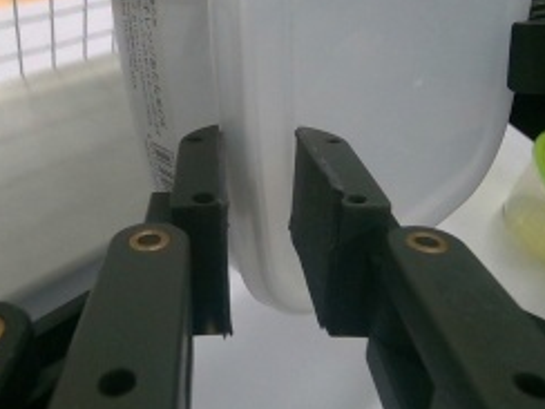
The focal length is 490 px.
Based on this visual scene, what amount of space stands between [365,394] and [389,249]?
0.751 ft

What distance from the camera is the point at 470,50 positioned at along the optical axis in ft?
0.57

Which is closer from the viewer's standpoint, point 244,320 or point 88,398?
point 88,398

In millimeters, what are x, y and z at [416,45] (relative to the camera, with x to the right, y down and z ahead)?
(46, -51, 158)

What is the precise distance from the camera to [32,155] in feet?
0.94

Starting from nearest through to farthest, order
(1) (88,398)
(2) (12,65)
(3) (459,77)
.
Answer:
(1) (88,398) → (3) (459,77) → (2) (12,65)

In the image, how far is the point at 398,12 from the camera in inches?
5.70

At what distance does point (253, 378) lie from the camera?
0.863 ft

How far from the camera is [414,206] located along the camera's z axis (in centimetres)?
20.8

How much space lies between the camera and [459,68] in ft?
0.57

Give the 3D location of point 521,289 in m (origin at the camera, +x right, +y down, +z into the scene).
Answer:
(0.176, 0.060, 0.365)

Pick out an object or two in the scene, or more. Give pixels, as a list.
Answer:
- container (378, 56)

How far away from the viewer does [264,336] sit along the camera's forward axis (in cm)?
28.0

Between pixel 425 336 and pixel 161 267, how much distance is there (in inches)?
1.35

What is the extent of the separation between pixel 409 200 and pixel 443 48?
63 mm

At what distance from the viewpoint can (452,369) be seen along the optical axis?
2.13 inches

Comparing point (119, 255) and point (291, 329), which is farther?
point (291, 329)
